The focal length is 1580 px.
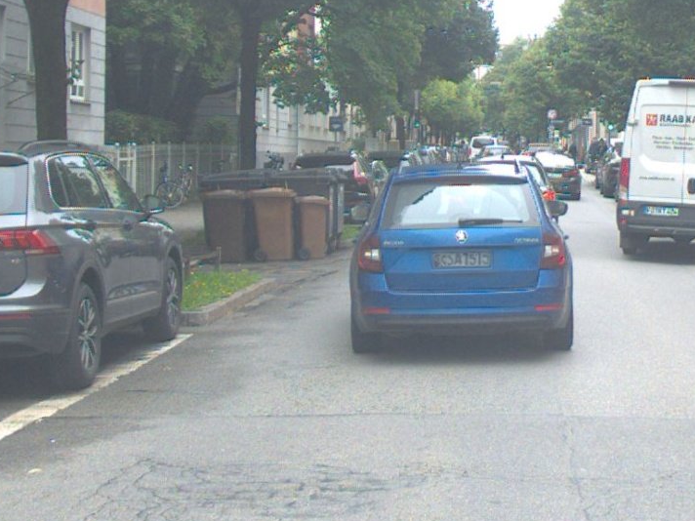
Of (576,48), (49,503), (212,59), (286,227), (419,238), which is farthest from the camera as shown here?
(576,48)

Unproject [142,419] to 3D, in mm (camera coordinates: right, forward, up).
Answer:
(-1216, 9621, -893)

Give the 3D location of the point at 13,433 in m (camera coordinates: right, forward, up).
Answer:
(-1.89, 9.28, -0.93)

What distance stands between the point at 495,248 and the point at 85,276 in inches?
113

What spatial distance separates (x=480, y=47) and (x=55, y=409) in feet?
192

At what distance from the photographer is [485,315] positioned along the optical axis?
11.3m

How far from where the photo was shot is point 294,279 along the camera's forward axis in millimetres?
20459

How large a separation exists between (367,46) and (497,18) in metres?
24.4

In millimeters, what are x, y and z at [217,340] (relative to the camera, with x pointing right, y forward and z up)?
(-1081, 13390, -633)

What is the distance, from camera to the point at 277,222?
955 inches

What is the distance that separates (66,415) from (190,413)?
757mm

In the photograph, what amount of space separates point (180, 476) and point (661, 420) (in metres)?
2.96

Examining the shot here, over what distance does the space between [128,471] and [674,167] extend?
16602 millimetres

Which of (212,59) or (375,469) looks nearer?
(375,469)

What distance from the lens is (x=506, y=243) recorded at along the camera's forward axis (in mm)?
11324

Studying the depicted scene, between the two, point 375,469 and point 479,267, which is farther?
point 479,267

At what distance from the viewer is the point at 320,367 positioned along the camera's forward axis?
11805mm

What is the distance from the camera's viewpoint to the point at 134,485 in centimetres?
762

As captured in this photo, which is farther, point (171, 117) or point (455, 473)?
point (171, 117)

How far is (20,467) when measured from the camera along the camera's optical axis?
323 inches

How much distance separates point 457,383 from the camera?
35.3ft

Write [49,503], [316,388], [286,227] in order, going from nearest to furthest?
[49,503] → [316,388] → [286,227]

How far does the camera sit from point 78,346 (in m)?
10.7
